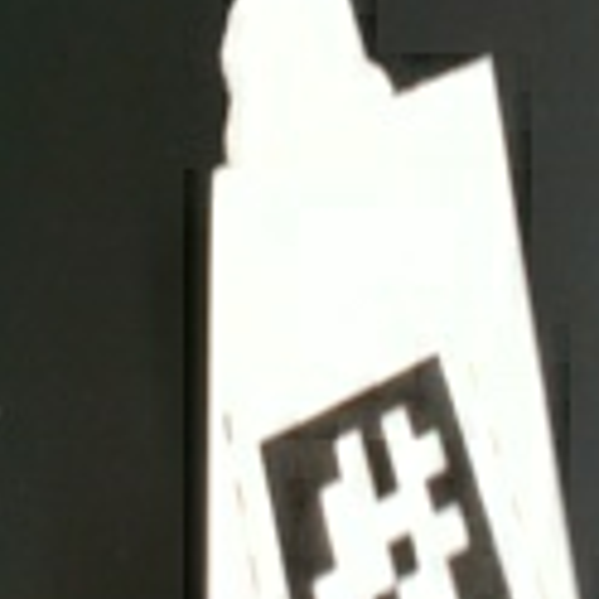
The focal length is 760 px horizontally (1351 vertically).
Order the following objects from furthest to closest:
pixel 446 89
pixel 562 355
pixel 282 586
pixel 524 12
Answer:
pixel 524 12 > pixel 562 355 > pixel 446 89 > pixel 282 586

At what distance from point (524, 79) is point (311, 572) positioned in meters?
0.09

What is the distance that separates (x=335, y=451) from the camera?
74 millimetres

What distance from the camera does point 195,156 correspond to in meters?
0.13

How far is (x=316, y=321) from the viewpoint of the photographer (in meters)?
0.08

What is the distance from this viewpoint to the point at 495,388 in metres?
0.08

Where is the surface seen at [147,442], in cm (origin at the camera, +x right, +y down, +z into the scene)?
(-2.3, 1.2, 11.4)

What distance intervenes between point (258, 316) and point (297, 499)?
0.043 ft

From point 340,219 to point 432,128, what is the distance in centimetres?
1.3

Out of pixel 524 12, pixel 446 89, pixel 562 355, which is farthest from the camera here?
pixel 524 12

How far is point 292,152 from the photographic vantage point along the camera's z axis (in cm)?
8.8

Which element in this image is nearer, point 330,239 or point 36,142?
point 330,239

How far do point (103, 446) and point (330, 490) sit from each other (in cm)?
5.2

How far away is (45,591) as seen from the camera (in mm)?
106

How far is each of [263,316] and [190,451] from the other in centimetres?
3.8

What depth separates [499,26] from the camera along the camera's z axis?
14.5 centimetres

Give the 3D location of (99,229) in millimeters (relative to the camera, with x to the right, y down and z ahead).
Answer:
(-33, -7, 128)

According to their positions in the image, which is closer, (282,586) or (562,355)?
(282,586)

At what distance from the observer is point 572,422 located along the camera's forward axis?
11.6 centimetres

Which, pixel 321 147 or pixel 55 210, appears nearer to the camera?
pixel 321 147

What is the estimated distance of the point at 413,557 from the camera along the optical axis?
7.0 cm

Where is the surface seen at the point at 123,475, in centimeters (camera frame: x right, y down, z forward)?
(-2.6, 1.5, 11.2)
